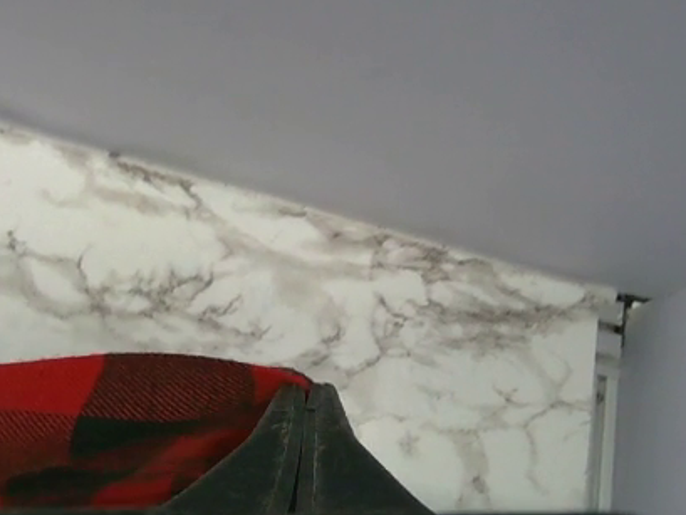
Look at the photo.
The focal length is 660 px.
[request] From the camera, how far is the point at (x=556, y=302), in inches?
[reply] about 21.3 inches
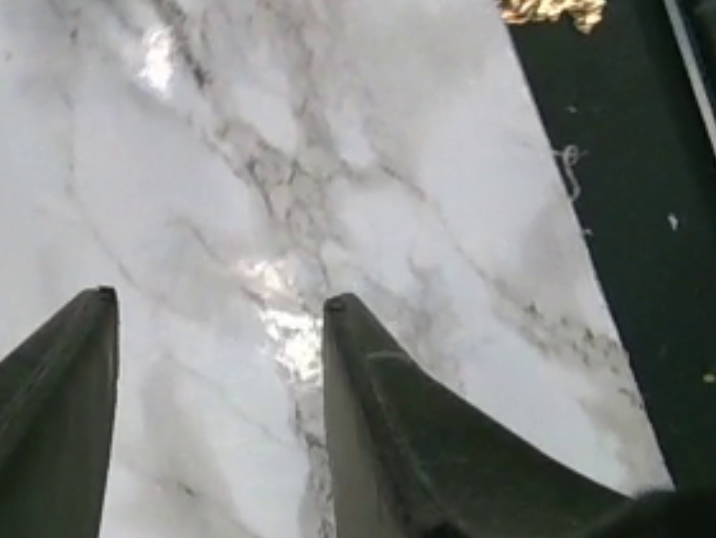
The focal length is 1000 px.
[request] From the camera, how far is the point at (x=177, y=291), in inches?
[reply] about 9.2 inches
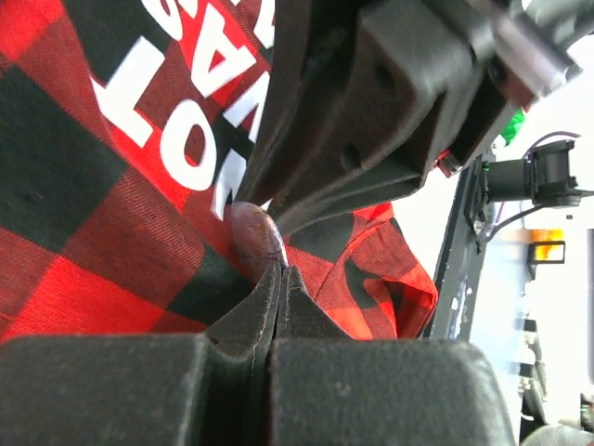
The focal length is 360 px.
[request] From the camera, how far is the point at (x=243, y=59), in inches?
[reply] about 7.0 inches
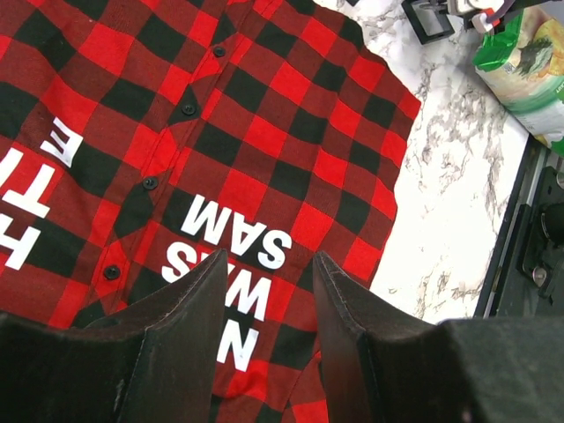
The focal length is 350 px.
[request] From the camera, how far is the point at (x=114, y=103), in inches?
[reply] about 12.0 inches
